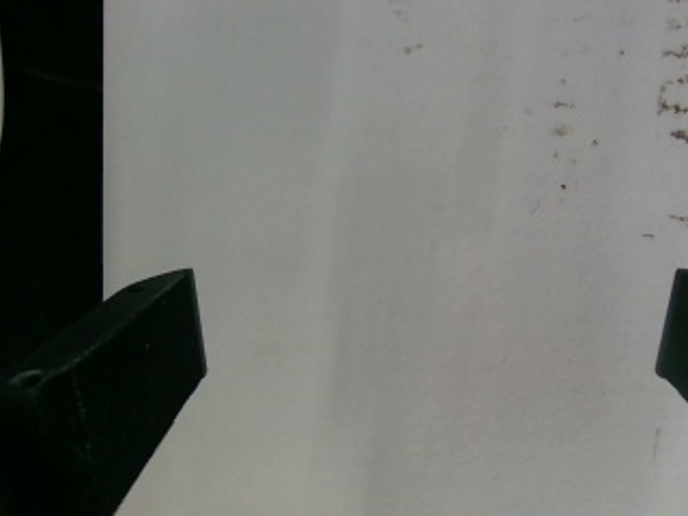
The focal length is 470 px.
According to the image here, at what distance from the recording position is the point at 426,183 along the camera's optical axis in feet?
0.617

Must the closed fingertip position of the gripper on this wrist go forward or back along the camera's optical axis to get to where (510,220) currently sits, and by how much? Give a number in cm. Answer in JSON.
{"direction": "forward", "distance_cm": 7.5}

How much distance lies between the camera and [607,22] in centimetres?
17.5

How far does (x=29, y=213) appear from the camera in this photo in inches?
11.17

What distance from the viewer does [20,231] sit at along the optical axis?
0.285m

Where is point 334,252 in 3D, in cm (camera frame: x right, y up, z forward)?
(-0.3, 0.2, 19.4)

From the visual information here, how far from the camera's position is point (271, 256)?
0.644 ft

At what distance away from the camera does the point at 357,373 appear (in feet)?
0.649

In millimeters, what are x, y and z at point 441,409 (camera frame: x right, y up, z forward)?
(42, -65, 196)

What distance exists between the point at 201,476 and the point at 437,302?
5.00 inches

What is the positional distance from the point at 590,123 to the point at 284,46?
4.97 inches

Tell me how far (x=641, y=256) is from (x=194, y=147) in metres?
0.189

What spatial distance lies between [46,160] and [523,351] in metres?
0.277

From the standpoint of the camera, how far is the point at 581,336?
0.617 feet

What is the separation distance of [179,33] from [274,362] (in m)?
0.138

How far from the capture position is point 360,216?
0.191m

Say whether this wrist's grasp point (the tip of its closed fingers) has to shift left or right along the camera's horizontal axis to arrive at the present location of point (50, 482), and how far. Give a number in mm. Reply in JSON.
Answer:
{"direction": "left", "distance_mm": 55}

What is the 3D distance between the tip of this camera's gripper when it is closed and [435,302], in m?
0.084

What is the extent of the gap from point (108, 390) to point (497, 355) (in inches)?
6.24

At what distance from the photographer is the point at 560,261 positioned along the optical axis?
186 millimetres

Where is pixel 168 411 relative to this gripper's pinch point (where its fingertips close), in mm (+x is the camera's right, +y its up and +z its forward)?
(-50, -21, -26)

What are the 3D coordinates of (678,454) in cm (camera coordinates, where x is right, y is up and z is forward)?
(14.5, -8.5, 18.9)
